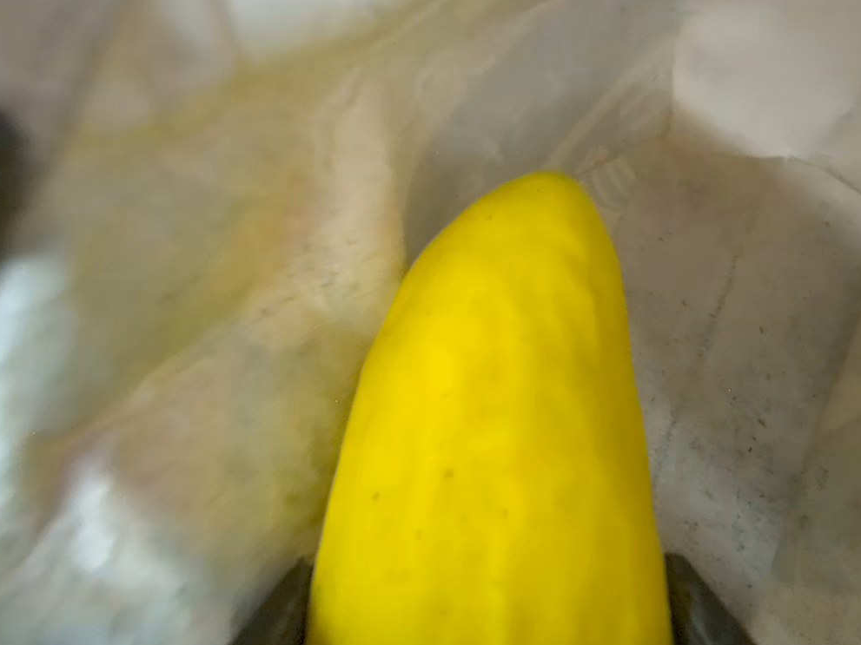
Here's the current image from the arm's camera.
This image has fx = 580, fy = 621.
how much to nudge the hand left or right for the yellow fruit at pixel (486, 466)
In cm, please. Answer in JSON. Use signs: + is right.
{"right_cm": 0.1}

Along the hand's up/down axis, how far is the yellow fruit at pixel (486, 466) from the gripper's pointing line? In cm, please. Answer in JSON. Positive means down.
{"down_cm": -2.8}

